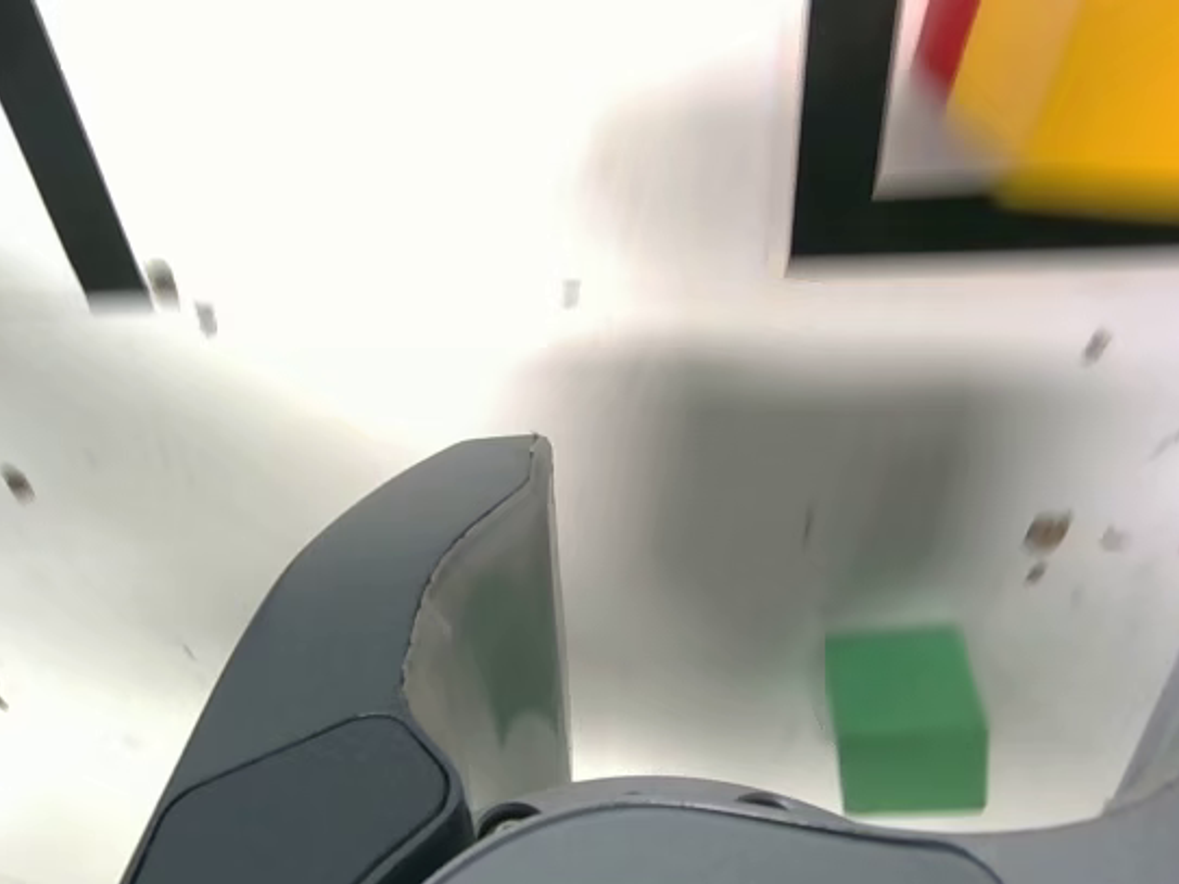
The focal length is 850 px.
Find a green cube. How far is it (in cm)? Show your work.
Position in the image: (904, 717)
Endpoints: (900, 629), (916, 813)
Apparent size = sqrt((916 - 900)^2 + (813 - 629)^2) = 185 px
True size: about 5.4 cm
Distance = focal length * true size / apparent size = 850 * 5.4 / 185 = 24.8 cm
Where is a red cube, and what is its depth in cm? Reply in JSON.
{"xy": [945, 33], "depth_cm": 16.8}
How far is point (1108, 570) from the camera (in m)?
0.24
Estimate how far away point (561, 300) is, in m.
0.21
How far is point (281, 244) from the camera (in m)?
0.22
